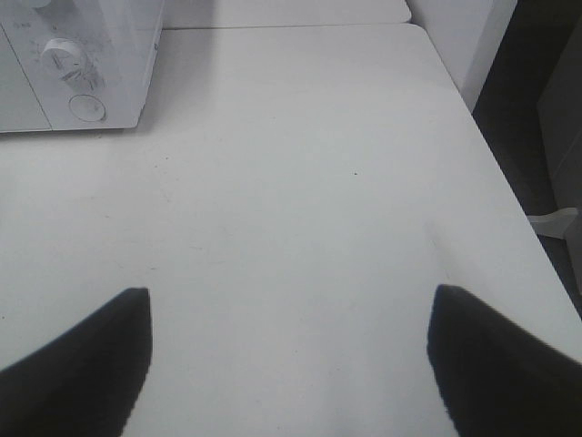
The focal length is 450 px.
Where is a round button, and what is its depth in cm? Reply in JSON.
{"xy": [87, 108], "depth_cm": 48.6}
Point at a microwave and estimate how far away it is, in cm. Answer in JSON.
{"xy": [77, 58], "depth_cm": 43.0}
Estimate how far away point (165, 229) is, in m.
0.436
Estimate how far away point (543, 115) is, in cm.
172.5
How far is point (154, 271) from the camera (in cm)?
40.6
